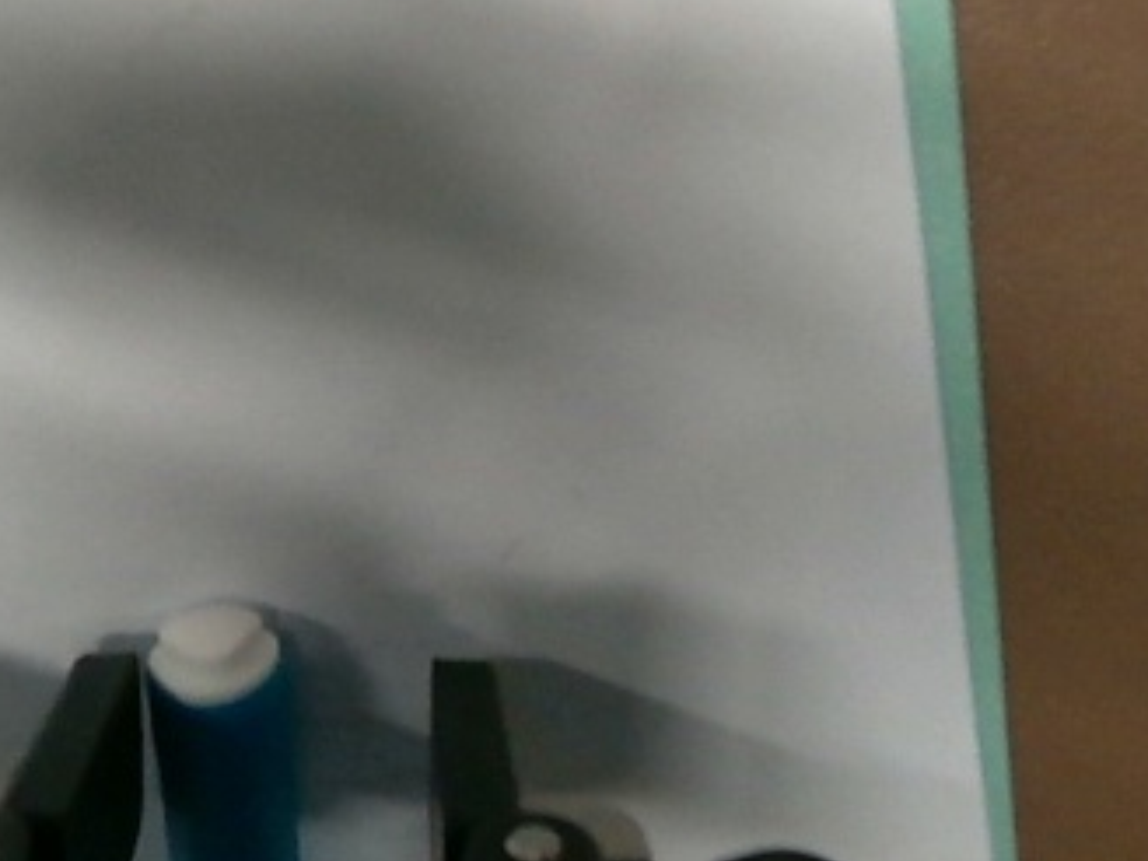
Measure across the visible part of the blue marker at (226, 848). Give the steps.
Physical span ≈ 1.5 cm
Edge pixels: (168, 852), (297, 844)
Apparent span = sqrt((297 - 168)^2 + (852 - 844)^2) = 129 px
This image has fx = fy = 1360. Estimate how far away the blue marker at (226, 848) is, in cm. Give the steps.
Depth = focal length * physical span / apparent span = 1360 * 1.5 / 129 = 15.8 cm
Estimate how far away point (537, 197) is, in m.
0.153
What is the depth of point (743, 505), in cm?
16.1
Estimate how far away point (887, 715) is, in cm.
16.7
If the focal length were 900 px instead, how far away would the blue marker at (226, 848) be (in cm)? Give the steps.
Depth = focal length * physical span / apparent span = 900 * 1.5 / 129 = 10.5 cm
